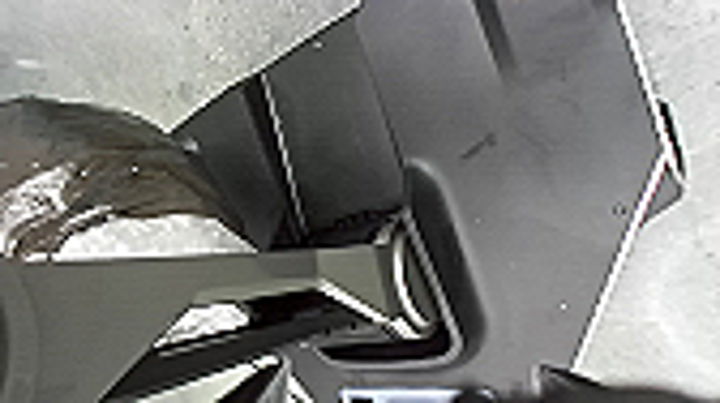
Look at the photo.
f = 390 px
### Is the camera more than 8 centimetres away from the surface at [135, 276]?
yes

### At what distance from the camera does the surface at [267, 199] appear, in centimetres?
In this image, the depth of the surface at [267, 199] is roughly 53.8 centimetres.

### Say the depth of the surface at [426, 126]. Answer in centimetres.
The range from the camera to the surface at [426, 126] is 40.4 centimetres.

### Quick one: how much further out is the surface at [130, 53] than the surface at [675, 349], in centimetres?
Taking the surface at [675, 349] as the reference, the surface at [130, 53] is farther away by 32.0 centimetres.

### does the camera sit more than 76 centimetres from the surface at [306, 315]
no

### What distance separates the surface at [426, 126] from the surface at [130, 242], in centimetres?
The straight-line distance between the surface at [426, 126] and the surface at [130, 242] is 29.1 centimetres.

